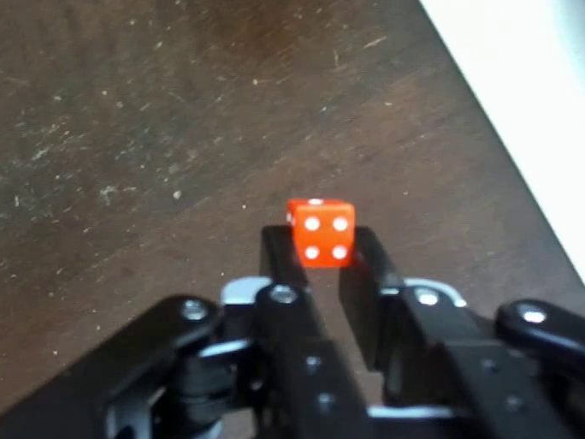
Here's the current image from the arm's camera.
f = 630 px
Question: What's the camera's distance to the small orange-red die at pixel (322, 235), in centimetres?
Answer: 16.5 centimetres.

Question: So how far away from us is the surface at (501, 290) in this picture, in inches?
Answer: 12.1 inches.

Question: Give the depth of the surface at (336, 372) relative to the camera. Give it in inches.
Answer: 3.9 inches.

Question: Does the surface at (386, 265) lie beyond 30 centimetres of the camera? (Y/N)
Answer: N.

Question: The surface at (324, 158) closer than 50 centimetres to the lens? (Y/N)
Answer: Y.

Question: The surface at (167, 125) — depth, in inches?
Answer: 9.9 inches.

